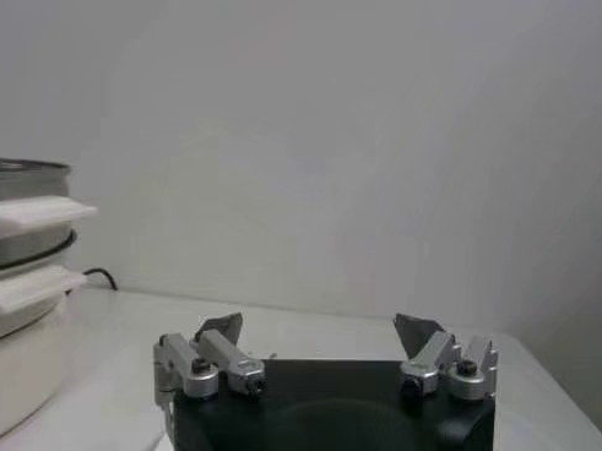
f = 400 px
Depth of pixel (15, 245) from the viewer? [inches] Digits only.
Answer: 12.3
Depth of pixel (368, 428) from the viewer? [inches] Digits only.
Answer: 5.0
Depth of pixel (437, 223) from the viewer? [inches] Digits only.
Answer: 23.1
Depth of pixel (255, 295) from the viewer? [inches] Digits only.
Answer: 25.7
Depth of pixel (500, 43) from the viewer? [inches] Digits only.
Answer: 21.0
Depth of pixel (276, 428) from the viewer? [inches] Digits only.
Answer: 4.9
